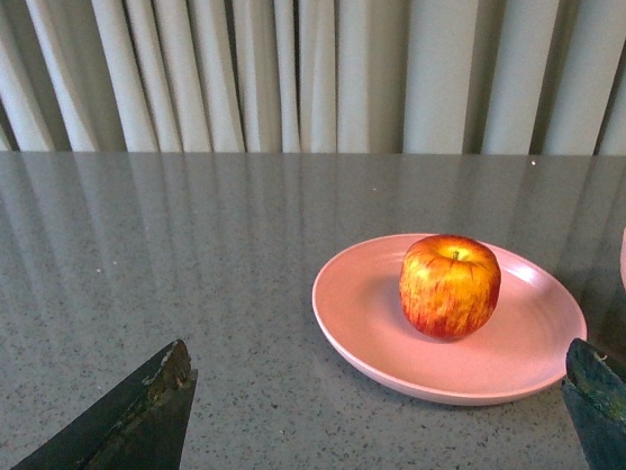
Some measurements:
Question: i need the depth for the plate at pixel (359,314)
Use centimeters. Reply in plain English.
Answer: Measured from the camera, the plate at pixel (359,314) is 34.5 centimeters away.

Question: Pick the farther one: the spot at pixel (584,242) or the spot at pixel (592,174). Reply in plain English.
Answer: Checking the spot at pixel (584,242) against the spot at pixel (592,174), the farther from the camera turns out to be the spot at pixel (592,174).

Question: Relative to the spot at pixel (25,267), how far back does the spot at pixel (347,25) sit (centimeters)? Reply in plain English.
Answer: The distance from the camera to the spot at pixel (347,25) exceeds that to the spot at pixel (25,267) by 19.5 centimeters.

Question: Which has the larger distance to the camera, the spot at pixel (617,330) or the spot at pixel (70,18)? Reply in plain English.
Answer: Looking at the spot at pixel (617,330) and the spot at pixel (70,18), the one further back is the spot at pixel (70,18).

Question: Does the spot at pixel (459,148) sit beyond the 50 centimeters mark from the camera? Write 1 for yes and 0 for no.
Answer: 1

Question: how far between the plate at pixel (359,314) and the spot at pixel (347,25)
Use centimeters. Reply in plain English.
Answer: The 3D distance between the plate at pixel (359,314) and the spot at pixel (347,25) comes to 44.7 centimeters.

